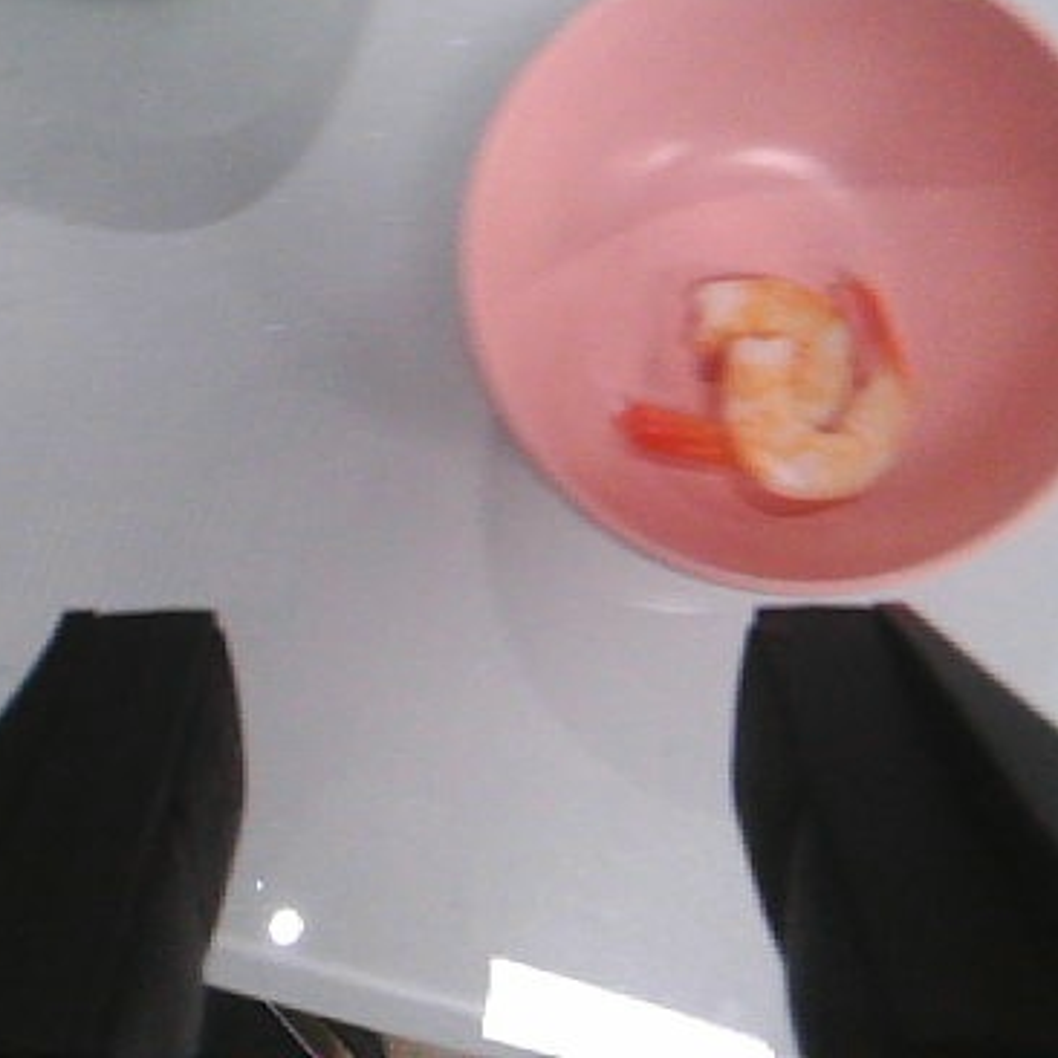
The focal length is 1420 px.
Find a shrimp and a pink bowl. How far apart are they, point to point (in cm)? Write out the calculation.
Shrimp: at (813, 365), depth ≈ 31.6 cm
Pink bowl: at (799, 105), depth ≈ 32.2 cm
Difference in the image plane ≈ 5.9 cm
Depth difference = 32.2 − 31.6 = 0.6 cm
Total distance = √(difference in the image plane² + depth difference²) = √(5.9² + 0.6²) = 5.9 cm
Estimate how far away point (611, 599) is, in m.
0.321
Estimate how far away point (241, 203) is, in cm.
33.9
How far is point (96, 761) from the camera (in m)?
0.099
